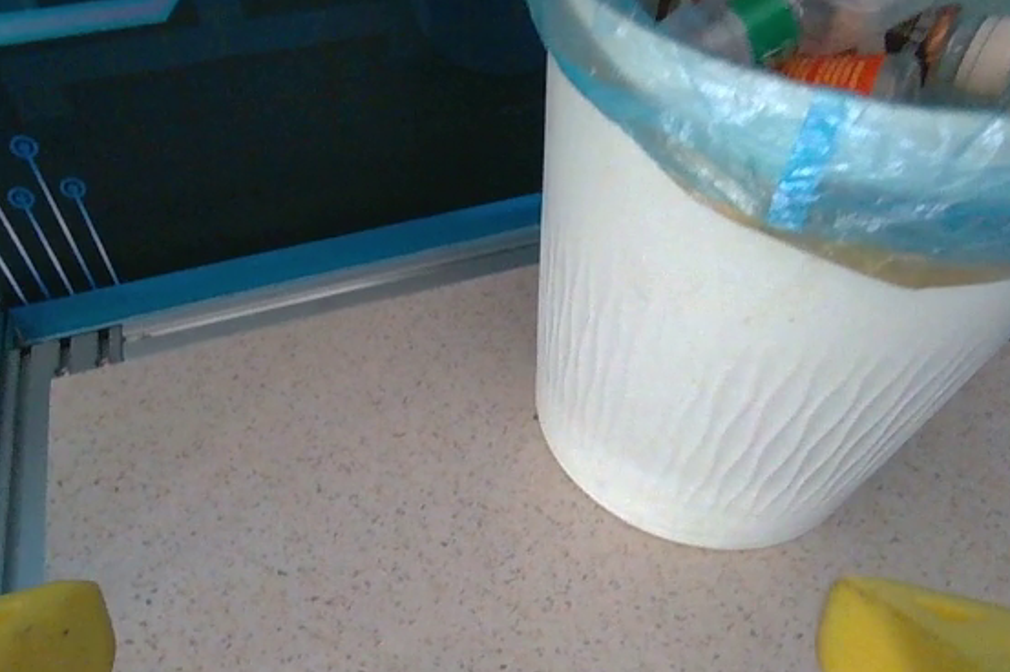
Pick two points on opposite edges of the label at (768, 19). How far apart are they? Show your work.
Real size ≈ 2.1 cm
Edge pixels: (745, 30), (790, 9)
Apparent size = √((790 − 745)² + (30 − 9)²) = 50 px
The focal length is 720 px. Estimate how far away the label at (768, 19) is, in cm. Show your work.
Distance from the camera = focal length × real size ÷ apparent size = 720 × 2.1 ÷ 50 = 30.2 cm
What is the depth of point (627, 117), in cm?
24.6
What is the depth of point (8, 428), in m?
0.508
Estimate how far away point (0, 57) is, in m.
0.458
